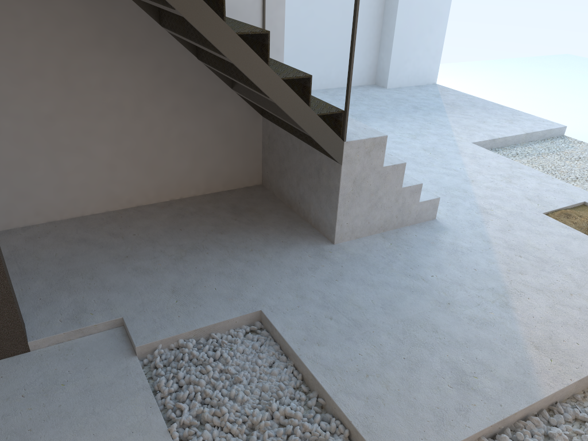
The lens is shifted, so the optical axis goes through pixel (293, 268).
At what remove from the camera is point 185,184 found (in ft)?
13.1

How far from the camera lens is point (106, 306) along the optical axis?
2832 mm

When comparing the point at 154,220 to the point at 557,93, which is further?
the point at 557,93

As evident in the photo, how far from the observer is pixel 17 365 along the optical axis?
250cm

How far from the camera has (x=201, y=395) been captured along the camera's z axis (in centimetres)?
240

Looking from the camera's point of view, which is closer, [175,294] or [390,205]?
[175,294]

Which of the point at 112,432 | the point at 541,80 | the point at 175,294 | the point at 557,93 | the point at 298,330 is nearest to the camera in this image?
the point at 112,432

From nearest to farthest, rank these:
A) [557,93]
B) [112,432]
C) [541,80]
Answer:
[112,432] < [557,93] < [541,80]

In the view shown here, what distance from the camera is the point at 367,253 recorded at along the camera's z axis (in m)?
3.44

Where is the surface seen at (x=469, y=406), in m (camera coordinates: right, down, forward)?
(0.80, 0.63, 2.32)

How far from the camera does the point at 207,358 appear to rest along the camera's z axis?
2571 millimetres

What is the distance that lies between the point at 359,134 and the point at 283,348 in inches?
58.4

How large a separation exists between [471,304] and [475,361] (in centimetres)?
50

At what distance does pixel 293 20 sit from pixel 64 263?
4.89 m

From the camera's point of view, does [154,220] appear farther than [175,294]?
Yes

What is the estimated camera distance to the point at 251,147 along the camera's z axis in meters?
4.13

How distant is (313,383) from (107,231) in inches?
77.1

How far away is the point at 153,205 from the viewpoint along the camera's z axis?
3914mm

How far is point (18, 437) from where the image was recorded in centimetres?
215

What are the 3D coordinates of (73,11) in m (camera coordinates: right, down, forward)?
(-1.34, -1.56, 3.07)

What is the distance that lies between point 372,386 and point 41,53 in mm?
2773

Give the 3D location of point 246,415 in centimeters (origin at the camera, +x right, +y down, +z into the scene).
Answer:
(-22, 68, 234)

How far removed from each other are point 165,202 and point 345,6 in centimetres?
452
